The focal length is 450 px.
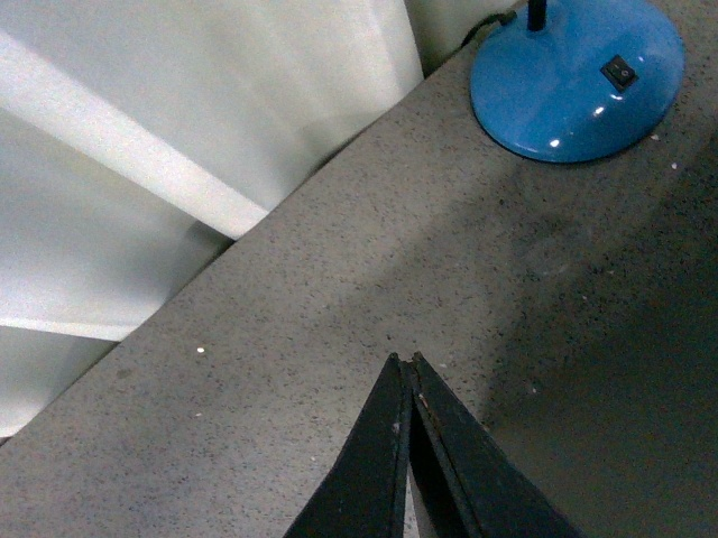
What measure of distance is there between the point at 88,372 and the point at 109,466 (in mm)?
86

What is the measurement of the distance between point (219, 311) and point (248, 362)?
0.053 metres

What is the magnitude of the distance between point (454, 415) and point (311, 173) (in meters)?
0.338

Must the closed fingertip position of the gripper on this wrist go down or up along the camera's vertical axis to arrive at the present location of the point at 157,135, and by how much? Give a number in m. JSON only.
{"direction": "up", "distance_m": 0.101}

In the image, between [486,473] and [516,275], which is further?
[516,275]

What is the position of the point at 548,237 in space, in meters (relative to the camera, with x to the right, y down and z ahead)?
(0.128, -0.026, 0.302)

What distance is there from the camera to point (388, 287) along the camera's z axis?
0.328 m

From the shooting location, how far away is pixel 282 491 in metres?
0.310

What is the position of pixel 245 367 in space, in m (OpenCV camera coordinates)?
(-0.088, 0.071, 0.347)

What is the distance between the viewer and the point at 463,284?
0.311 metres

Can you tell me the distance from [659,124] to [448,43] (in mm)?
176

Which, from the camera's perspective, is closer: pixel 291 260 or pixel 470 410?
pixel 470 410

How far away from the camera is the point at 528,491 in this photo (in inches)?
2.50

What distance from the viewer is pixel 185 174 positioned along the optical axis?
0.287 m

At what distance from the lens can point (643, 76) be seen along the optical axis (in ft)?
0.955

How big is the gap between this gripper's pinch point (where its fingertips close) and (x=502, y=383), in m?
0.207

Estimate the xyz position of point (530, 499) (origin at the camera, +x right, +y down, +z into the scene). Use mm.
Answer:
(24, 31, 62)

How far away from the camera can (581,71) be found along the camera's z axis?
0.988 ft

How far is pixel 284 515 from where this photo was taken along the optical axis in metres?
0.305

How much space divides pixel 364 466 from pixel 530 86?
1.053ft

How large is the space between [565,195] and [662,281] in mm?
81

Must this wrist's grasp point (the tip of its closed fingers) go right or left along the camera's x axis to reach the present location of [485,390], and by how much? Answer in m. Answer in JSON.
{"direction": "right", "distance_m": 0.073}

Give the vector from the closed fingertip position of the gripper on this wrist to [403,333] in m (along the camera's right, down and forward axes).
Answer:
(0.023, 0.019, 0.213)

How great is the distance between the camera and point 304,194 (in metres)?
0.375

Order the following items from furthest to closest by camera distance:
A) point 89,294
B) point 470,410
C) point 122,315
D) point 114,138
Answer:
point 122,315 → point 89,294 → point 470,410 → point 114,138

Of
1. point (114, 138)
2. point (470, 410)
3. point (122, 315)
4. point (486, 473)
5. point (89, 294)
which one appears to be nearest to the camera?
point (486, 473)

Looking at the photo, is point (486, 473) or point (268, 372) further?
point (268, 372)
